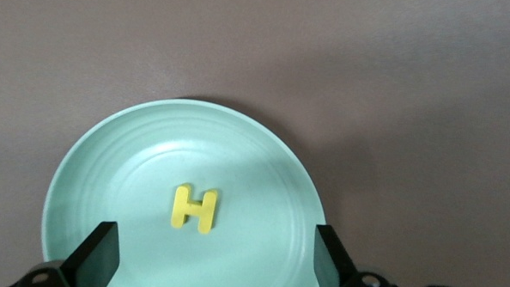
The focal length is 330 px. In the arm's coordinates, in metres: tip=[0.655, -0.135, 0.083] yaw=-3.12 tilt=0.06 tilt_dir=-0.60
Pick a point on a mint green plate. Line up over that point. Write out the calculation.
Mint green plate: pixel (245, 269)
Where the gripper would land: (229, 193)
Offset right in the picture: about 0.011 m
Offset up in the picture: about -0.057 m
Picture right, in the arm's axes = (cos(yaw), sin(yaw)) = (cos(-3.12), sin(-3.12)) = (-1.000, -0.022)
Picture up, in the arm's axes = (-sin(yaw), cos(yaw)) = (0.022, -1.000)
Move = offset right * picture right + offset up * picture up = 0.011 * (-1.000, -0.022) + (-0.057) * (0.022, -1.000) = (-0.012, 0.057) m
Target = tip + move = (0.655, -0.135) + (-0.012, 0.057) = (0.643, -0.078) m
Length of the move = sqrt((-0.012)^2 + 0.057^2) = 0.058 m
Lined up before the move (within 0.02 m)? 0.058 >= 0.02, so no
